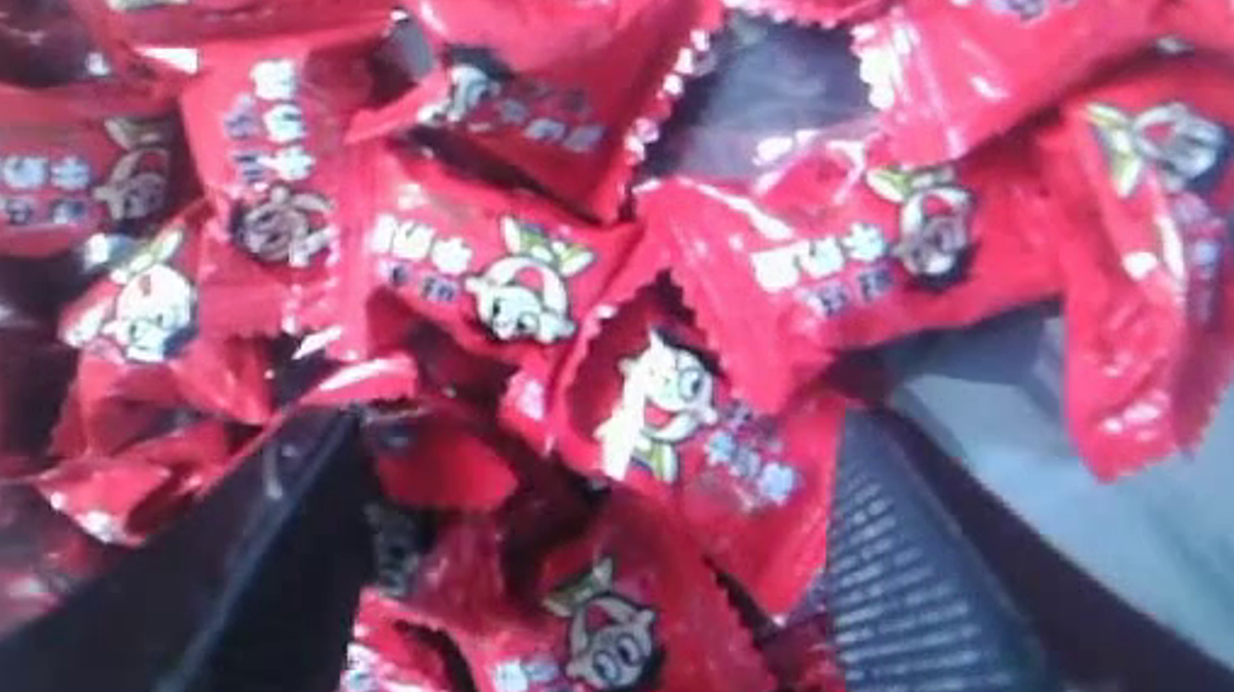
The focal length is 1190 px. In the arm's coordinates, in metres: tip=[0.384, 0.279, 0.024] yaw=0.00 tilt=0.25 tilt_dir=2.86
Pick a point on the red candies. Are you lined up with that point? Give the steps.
Red candies: pixel (538, 285)
Where the gripper would land: (634, 425)
Gap right in the image ≈ -0.011 m
Gap up in the image ≈ 0.016 m
Image right, in the arm's axes = (cos(yaw), sin(yaw)) = (cos(0.00), sin(0.00)) = (1.000, 0.000)
Image up, in the arm's axes = (-sin(yaw), cos(yaw)) = (0.000, 1.000)
Move = gap right * image right + gap up * image up = -0.011 * (1.000, 0.000) + 0.016 * (0.000, 1.000) = (-0.011, 0.016) m
Goal = tip + move = (0.384, 0.279) + (-0.011, 0.016) = (0.373, 0.295) m
Distance to move = sqrt((-0.011)^2 + 0.016^2) = 0.019 m
Lined up (within 0.02 m)? 0.019 < 0.02, so yes
